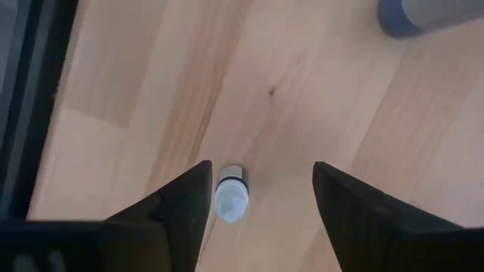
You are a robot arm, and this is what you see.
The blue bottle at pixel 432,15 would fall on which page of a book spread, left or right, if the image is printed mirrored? left
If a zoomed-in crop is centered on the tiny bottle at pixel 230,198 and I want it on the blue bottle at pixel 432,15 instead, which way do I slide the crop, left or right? right
